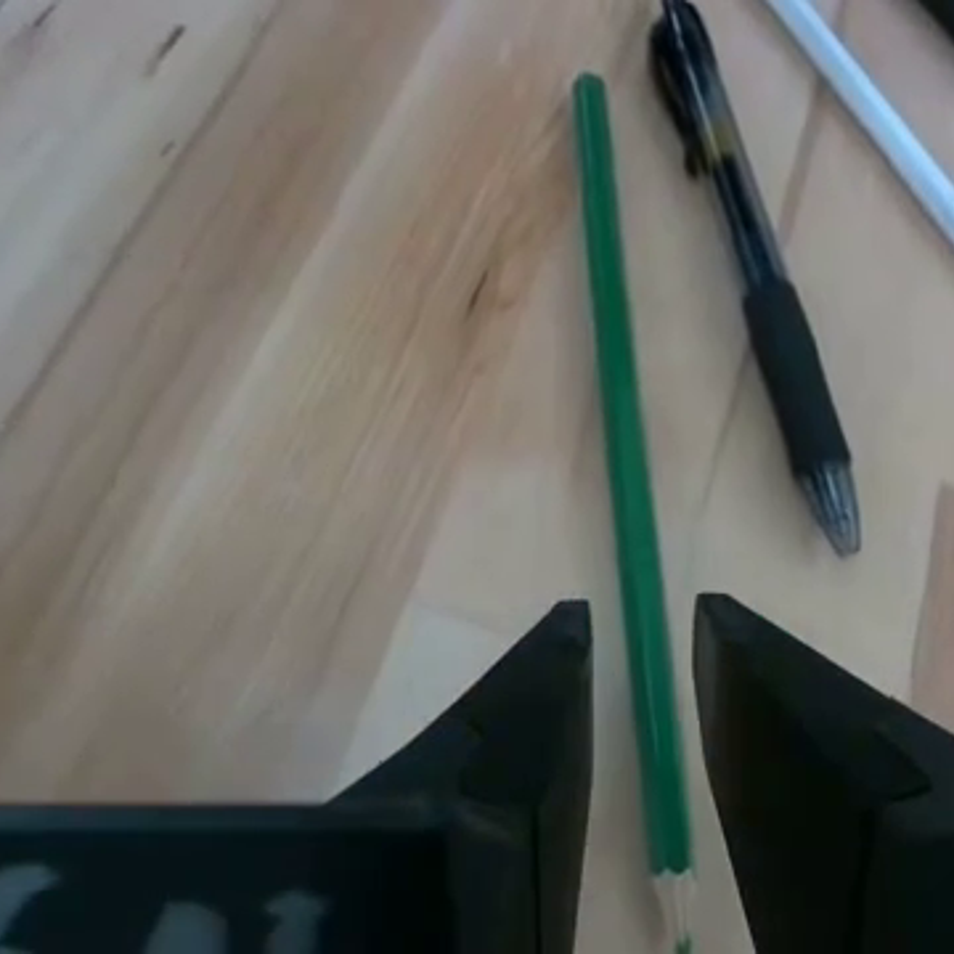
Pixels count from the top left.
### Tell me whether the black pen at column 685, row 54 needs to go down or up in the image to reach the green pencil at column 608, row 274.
down

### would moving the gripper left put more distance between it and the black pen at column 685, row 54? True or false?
true

